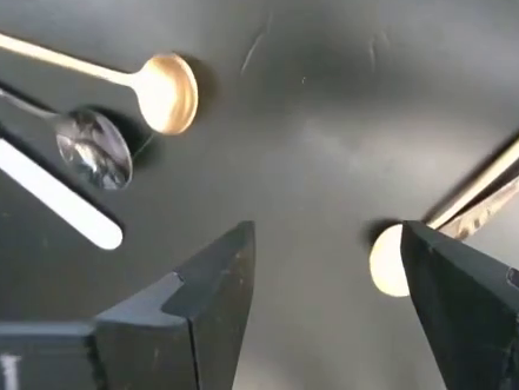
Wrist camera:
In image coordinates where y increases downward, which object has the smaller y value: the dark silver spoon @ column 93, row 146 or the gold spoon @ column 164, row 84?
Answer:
The gold spoon.
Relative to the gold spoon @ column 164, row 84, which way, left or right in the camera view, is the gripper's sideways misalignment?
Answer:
Right.
